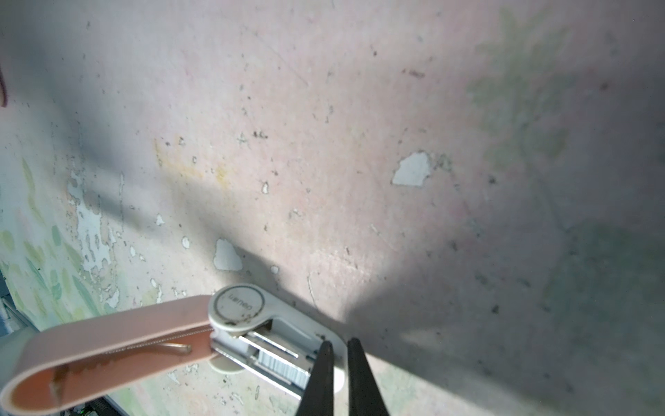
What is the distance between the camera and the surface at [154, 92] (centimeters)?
11.3 cm

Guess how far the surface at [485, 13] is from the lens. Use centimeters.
5.8 cm

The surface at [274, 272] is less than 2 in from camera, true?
No

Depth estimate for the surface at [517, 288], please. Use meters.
0.070 m

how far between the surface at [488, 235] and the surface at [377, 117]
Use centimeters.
4.7 cm

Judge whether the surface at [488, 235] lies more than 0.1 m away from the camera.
No

